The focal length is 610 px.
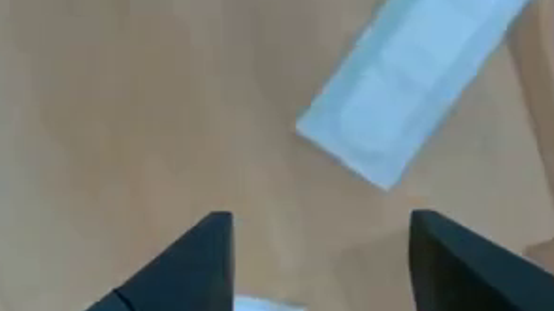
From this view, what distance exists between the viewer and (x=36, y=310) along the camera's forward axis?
194mm

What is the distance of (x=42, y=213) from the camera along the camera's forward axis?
0.19m

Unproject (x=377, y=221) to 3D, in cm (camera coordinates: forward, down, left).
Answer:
(19.0, 2.0, -3.1)

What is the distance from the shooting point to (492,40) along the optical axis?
17.9 centimetres

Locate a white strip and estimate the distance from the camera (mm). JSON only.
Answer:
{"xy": [432, 29], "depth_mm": 178}

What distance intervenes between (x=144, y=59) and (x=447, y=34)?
89 millimetres

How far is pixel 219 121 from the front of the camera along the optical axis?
7.19 inches

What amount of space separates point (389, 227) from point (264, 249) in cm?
3.9

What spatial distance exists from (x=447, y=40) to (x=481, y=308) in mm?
114

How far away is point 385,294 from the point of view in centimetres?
19.5

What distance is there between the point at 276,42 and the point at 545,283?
117 mm

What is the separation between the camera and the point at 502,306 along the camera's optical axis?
0.07 metres

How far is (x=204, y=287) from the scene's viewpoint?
77 millimetres

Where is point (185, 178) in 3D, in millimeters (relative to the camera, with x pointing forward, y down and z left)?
(186, 7, 28)

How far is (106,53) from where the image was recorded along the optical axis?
178 mm
